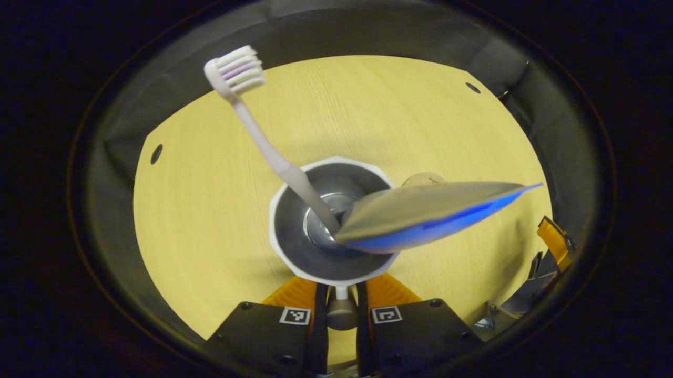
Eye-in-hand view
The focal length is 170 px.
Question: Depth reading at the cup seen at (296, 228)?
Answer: approx. 0.125 metres

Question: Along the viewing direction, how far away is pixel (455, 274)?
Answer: approx. 0.167 metres

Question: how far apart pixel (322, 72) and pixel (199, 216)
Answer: approx. 0.357 metres

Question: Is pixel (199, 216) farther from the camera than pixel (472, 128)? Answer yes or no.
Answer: no

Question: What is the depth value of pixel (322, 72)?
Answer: approx. 0.246 metres

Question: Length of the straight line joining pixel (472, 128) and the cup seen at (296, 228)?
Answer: approx. 0.350 metres

